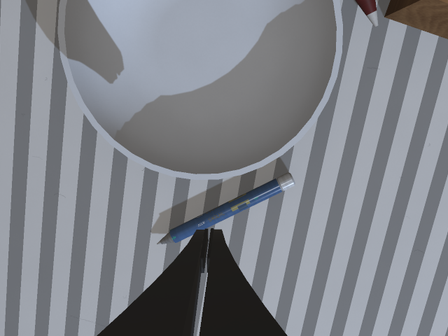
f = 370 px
How far do you reckon the bowl @ (200, 78) is from pixel (293, 143) (cm)? Leave out the unit.

6.2

How far from the camera would you say the pen @ (229, 208) is (cm)? Leave out the unit.

21.2

Depth estimate for the bowl @ (200, 78), please. In cm, please. Leave out the unit.

20.2

What's the distance from my viewpoint to pixel (293, 143) (cm)? Leave out the unit.

18.2

How far apart, point to point, are the pen @ (229, 208) and pixel (20, 248) (cm)? Leave out the unit.

12.8

what is distance of pixel (113, 215) to the camera
In cm, please. Leave out the unit.

22.3

